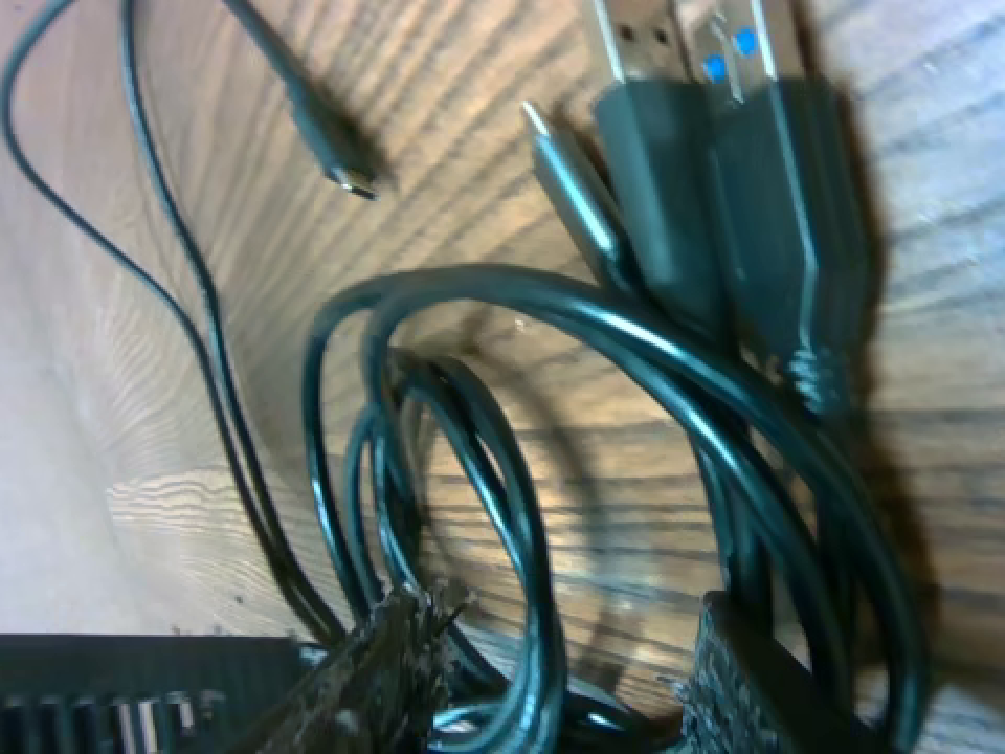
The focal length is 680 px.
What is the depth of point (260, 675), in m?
0.135
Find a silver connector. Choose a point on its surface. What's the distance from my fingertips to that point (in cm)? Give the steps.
Where the fingertips would meet: pixel (574, 623), depth ≈ 9.5 cm
Silver connector: pixel (635, 34), depth ≈ 8.8 cm
Ahead = object depth − fingertip depth = 8.8 − 9.5 = -0.7 cm
Right of the fingertips ≈ 0.8 cm
Down from the fingertips ≈ -7.9 cm
Distance = √(ahead² + right² + down²) = √((-0.7)² + 0.8² + (-7.9)²) = 8.0 cm
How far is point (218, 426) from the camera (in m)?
0.305
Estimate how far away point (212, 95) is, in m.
0.212
